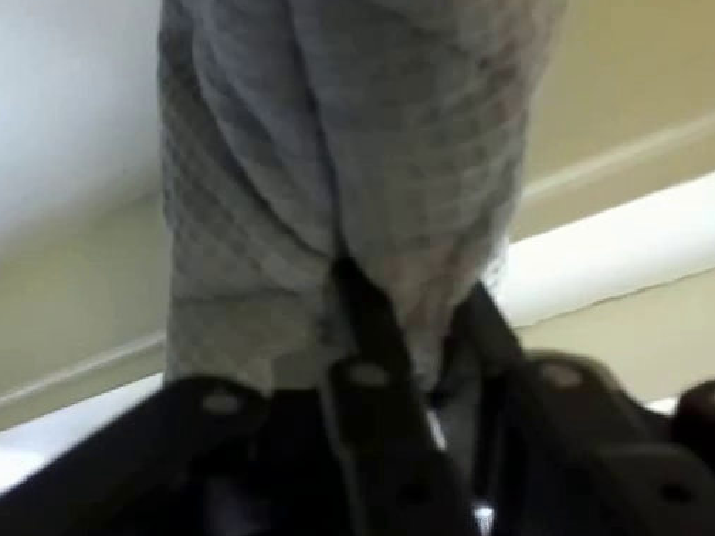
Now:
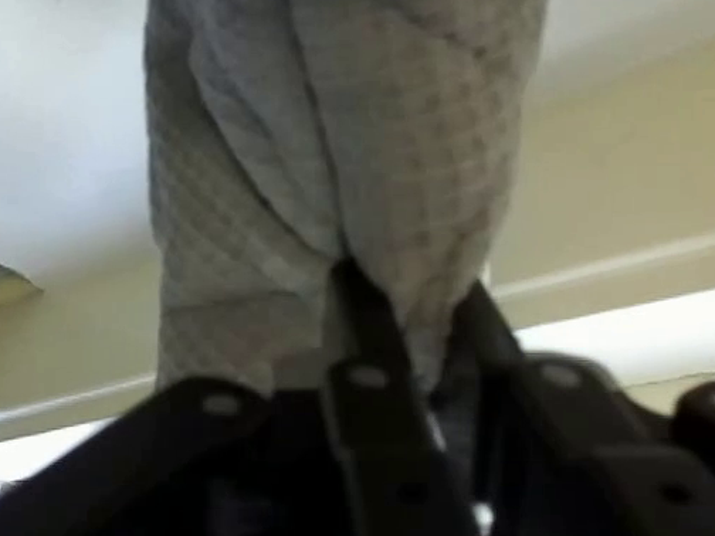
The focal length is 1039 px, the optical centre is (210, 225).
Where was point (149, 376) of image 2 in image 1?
[36, 383]
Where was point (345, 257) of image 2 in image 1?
moved
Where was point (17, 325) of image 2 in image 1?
out of view
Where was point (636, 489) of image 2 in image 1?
on the gripper
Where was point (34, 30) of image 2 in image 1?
out of view
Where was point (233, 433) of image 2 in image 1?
on the gripper
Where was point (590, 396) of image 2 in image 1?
on the gripper
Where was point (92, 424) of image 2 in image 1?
out of view
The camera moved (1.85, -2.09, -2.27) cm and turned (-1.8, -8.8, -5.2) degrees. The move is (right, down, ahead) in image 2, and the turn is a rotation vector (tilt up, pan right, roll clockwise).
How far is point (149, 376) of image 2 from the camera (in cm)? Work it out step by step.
Match in image 1: (36, 383)
Lens distortion: small
With the camera's turn undone = (36, 383) rotated by (1.8, 8.8, 5.2) degrees = (186, 339)
Shift in x = 186 − 149 = 37 px
Pixels from centre = 186 − 210 = -24 px
Depth = (focal length × move right − pixels from centre × move ahead) / shift = (1039 × 1.85 − (-24) × (-2.27)) / 37 = (1922.15 − 54.48) / 37 = 1867.67 / 37 = 50.5 cm
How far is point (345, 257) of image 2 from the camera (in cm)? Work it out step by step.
Match in image 1: it moved, so can't triangulate
Estimated depth ≈ 16.1 cm
